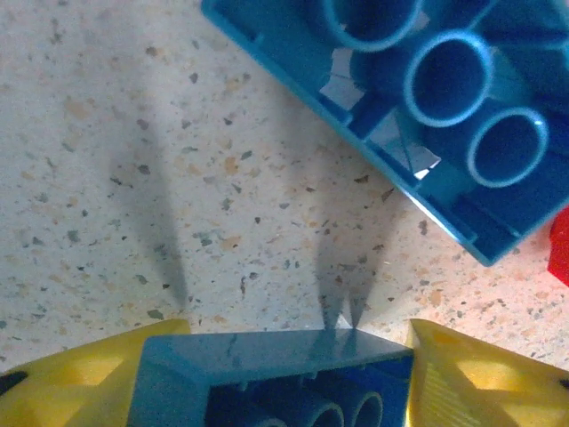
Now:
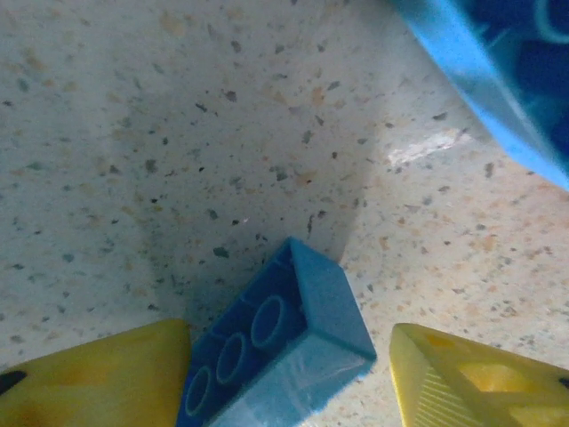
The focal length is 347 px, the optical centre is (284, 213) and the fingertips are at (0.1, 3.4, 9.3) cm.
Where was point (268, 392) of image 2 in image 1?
out of view
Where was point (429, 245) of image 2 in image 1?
[372, 302]
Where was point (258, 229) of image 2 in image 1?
[190, 292]
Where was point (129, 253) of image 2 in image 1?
[62, 317]
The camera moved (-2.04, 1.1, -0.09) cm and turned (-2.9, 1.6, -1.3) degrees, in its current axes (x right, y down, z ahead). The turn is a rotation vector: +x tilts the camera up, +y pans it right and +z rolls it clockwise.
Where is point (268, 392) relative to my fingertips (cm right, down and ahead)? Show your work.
In image 1: out of view, so can't triangulate
Depth ≈ 7.7 cm
Right of the camera = (x − centre x) × depth ÷ focal length = (268 − 284) × 7.7 ÷ 347 = -0.4 cm
Down from the camera = (y − centre y) × depth ÷ focal length = (392 − 213) × 7.7 ÷ 347 = 4.0 cm
From the fingertips = (right, down, depth) − fingertips = (-0.4, 4.0, 7.7) − (0.1, 3.4, 9.3) = (-0.5, 0.6, -1.6) cm
Is that point where the fingertips would close? yes
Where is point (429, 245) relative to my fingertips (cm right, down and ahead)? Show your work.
In image 1: (372, 302)
Lens distortion: small
Without the rotation = (372, 302) rotated by (2.9, -1.6, 1.3) degrees = (359, 285)
Disparity in x = 359 − 429 = -70 px
Pixels from centre = 359 − 284 = 75 px
Depth = (focal length × move right − pixels from centre × move ahead) ÷ disparity = (347 × (-2.04) − 75 × (-0.09)) ÷ (-70) = (-707.88 − (-6.75)) ÷ (-70) = -701.13 ÷ (-70) = 10.0 cm
Right of the camera = (x − centre x) × depth ÷ focal length = (429 − 284) × 10.0 ÷ 347 = 4.2 cm
Down from the camera = (y − centre y) × depth ÷ focal length = (245 − 213) × 10.0 ÷ 347 = 0.9 cm
From the fingertips = (right, down, depth) − fingertips = (4.2, 0.9, 10.0) − (0.1, 3.4, 9.3) = (4.1, -2.5, 0.7) cm
Is that point where the fingertips would close? no
